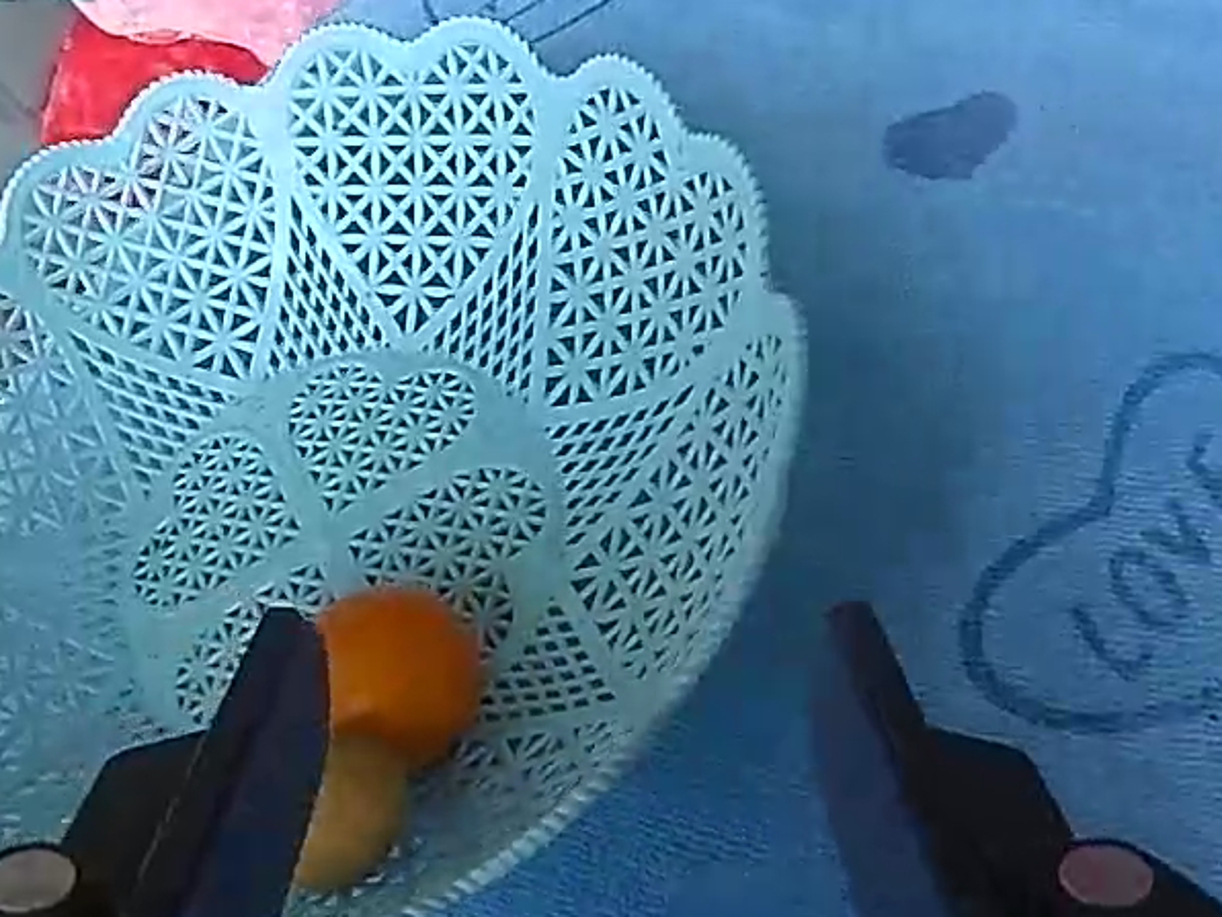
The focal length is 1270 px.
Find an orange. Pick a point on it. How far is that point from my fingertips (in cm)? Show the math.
Where the fingertips would meet: at (576, 660), depth ≈ 12.9 cm
Orange: at (400, 659), depth ≈ 21.1 cm
Forward = object depth − fingertip depth = 21.1 − 12.9 = 8.2 cm
Right of the fingertips ≈ -2.9 cm
Down from the fingertips ≈ 2.3 cm
Straight-line distance = √(forward² + right² + down²) = √(8.2² + (-2.9)² + 2.3²) = 9.0 cm
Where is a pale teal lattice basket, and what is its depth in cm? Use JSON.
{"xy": [447, 316], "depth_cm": 30.1}
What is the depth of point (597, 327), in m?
0.276
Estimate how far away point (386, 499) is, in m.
0.273
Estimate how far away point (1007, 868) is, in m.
0.077
